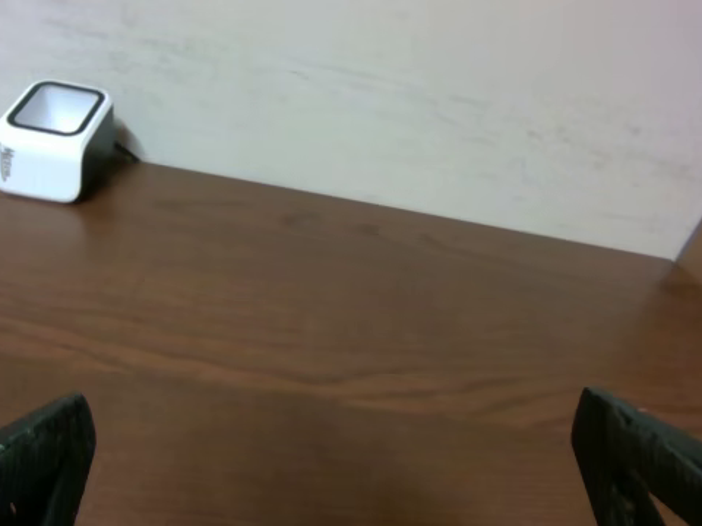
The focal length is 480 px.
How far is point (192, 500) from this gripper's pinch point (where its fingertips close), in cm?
17.9

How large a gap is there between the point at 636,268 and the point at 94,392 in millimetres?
612

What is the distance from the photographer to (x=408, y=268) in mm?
484

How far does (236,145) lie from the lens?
570mm

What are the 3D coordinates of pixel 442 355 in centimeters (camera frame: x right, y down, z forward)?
(7.1, 7.3, 37.6)

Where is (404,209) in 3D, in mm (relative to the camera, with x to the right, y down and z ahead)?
(68, -68, 613)

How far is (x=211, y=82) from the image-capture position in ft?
1.76

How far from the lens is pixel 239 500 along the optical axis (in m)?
0.24

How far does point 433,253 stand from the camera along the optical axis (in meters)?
0.53

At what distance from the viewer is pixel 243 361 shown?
32.4 cm

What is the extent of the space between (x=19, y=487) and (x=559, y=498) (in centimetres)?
29.4

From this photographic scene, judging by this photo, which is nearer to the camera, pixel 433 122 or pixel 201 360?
pixel 201 360

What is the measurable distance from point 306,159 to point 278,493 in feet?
1.37

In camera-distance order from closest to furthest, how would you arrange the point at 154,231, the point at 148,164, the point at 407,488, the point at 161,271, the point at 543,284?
the point at 407,488 → the point at 161,271 → the point at 154,231 → the point at 543,284 → the point at 148,164

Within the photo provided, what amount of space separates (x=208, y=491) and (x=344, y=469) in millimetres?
75

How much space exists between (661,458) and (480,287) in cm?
41.7

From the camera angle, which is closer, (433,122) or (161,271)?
(161,271)

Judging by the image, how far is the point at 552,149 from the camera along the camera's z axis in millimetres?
585

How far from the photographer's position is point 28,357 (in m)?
0.29

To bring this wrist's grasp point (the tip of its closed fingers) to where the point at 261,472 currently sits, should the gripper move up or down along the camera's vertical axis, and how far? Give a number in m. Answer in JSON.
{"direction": "down", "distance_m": 0.079}

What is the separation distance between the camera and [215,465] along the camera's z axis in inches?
9.94

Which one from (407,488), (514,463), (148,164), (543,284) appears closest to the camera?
(407,488)

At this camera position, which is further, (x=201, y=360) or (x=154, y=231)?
(x=154, y=231)

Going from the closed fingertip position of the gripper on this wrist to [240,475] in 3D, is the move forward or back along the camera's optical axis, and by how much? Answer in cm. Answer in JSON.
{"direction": "forward", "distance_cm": 15.6}

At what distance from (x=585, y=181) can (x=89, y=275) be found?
22.28 inches

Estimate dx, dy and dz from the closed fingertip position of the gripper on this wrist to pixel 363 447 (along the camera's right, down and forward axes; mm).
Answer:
(12, 76, 189)

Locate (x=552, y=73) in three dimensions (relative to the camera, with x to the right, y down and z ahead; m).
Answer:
(0.227, -0.214, 0.544)
